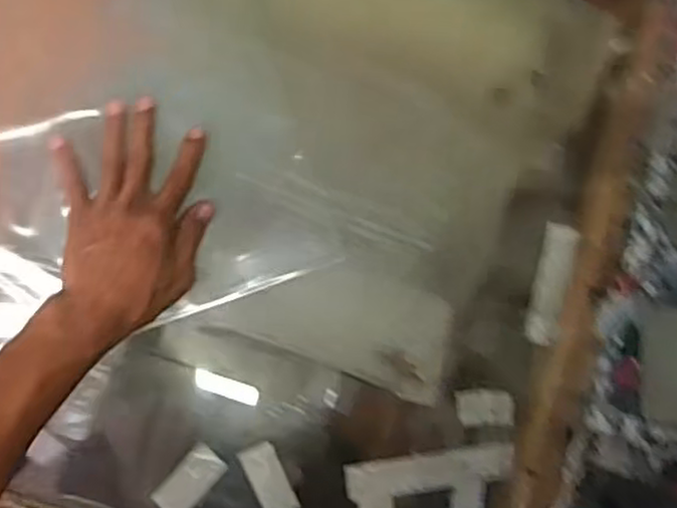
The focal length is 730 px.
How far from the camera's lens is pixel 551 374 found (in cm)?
62.9

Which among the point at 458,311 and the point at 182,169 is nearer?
the point at 182,169

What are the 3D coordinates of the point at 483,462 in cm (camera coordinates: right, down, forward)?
(11.5, 16.8, 61.3)

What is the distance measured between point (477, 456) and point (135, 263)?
318 mm

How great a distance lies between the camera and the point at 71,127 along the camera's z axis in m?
0.540

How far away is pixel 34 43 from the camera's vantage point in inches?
21.41

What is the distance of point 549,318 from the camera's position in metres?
0.641

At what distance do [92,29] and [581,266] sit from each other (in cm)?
44.7

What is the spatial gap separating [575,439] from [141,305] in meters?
0.373

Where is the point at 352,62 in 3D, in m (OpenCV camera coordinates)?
(0.010, -0.161, 0.617)

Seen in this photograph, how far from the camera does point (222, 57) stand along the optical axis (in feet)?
1.927

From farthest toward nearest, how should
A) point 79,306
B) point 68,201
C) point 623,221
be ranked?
point 623,221
point 68,201
point 79,306

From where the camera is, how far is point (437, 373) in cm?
60.9

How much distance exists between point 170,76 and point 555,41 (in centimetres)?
33.2

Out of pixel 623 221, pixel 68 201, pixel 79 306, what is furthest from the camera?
pixel 623 221

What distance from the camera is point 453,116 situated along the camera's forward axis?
2.084ft

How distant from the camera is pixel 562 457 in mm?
630

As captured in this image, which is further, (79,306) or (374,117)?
(374,117)

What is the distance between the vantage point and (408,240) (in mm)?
606

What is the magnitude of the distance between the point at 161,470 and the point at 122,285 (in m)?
0.152

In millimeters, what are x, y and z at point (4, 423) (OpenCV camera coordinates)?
(-201, 102, 418)

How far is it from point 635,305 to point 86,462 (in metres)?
0.466

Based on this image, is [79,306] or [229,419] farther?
[229,419]
